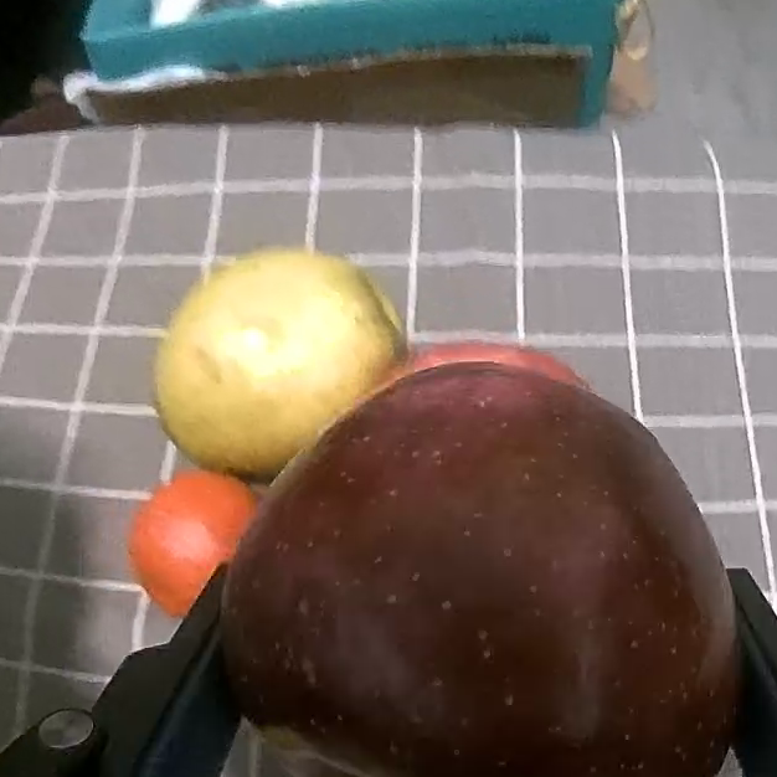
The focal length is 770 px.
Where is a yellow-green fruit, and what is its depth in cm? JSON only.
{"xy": [282, 336], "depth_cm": 20.5}
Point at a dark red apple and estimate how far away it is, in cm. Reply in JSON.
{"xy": [483, 611], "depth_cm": 7.2}
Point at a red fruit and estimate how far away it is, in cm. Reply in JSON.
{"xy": [193, 521], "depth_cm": 19.8}
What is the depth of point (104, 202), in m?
0.29
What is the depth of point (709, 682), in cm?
8.0
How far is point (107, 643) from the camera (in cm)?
21.4
